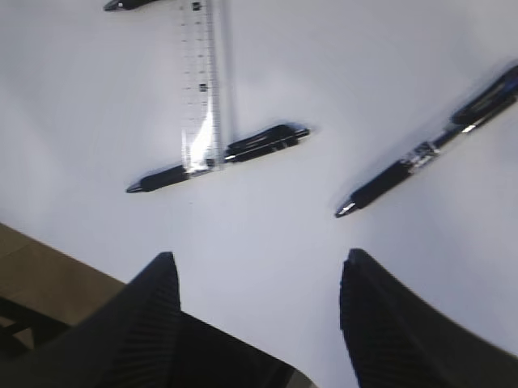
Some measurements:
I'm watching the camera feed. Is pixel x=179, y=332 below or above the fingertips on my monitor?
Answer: below
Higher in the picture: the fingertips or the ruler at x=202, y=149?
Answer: the ruler at x=202, y=149
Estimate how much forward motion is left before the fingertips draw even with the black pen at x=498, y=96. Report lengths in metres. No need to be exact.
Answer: about 0.11 m
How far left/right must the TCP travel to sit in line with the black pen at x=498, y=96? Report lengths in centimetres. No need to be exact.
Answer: right by 13 cm
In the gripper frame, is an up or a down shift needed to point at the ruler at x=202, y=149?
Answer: down
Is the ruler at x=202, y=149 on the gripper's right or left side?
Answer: left
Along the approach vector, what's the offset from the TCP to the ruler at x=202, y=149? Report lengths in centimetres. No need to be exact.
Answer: about 16 cm
